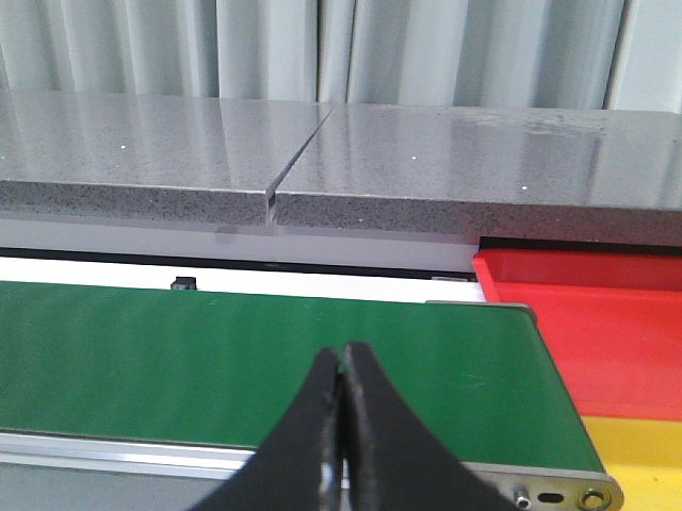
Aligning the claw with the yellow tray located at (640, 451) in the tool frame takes 188 mm right and 171 mm down.
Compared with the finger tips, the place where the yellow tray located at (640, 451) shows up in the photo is lower.
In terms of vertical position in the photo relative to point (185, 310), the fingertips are further down.
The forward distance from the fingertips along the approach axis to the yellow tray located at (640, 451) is 172 mm.
